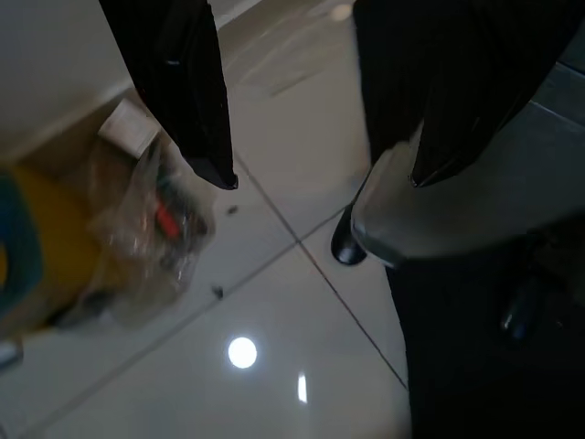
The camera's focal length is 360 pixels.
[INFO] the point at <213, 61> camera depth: 3.2 inches.
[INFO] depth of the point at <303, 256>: 25.1 inches.
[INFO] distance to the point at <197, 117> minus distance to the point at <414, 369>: -21.1 inches.
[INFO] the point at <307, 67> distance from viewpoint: 26.5 inches.
